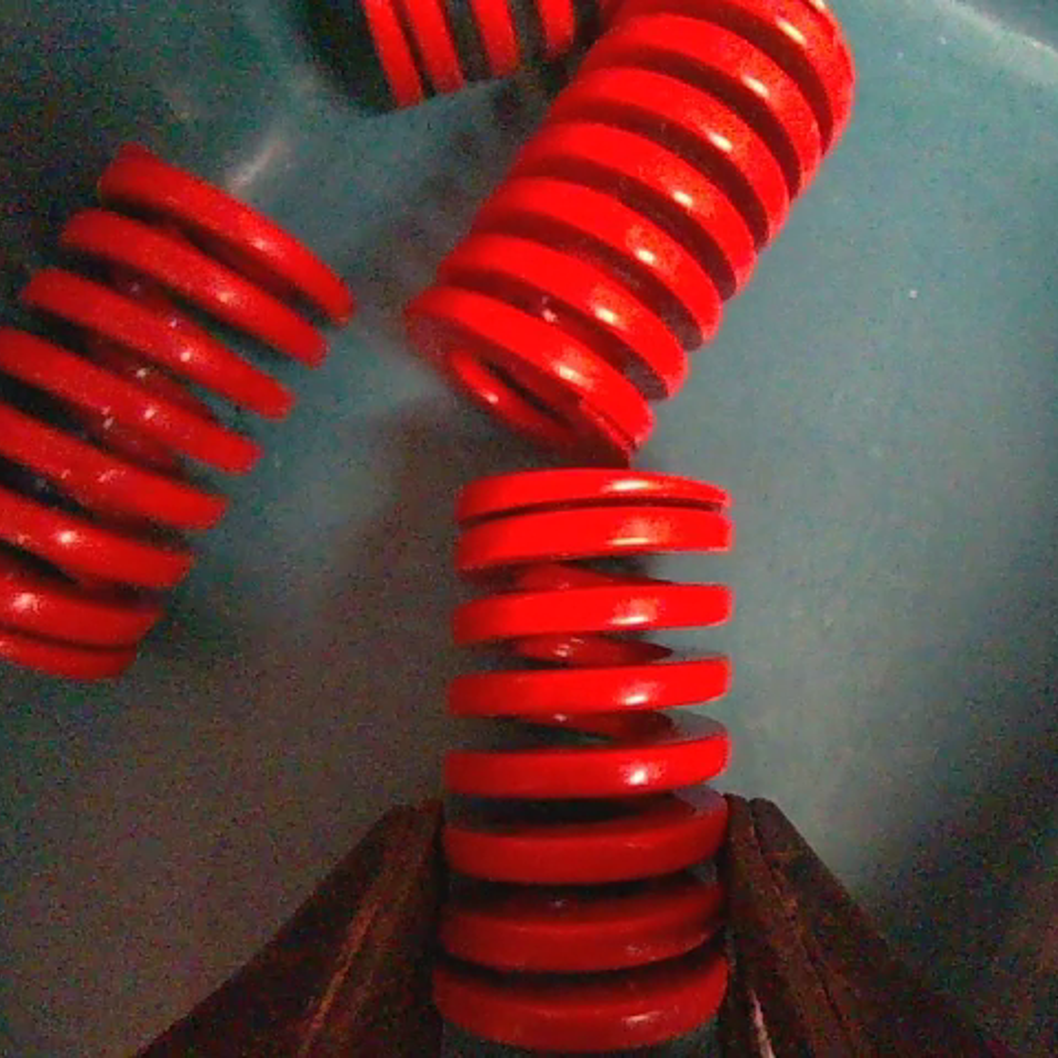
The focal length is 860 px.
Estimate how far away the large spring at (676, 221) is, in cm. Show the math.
Actual span ≈ 2.6 cm
Edge pixels: (540, 128), (751, 272)
Span in pixels = √((751 − 540)² + (272 − 128)²) = 255 px
Depth = focal length × actual span / span in pixels = 860 × 2.6 / 255 = 8.8 cm
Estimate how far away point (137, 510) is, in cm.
8.8
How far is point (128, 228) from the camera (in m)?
0.085
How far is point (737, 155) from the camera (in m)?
0.084
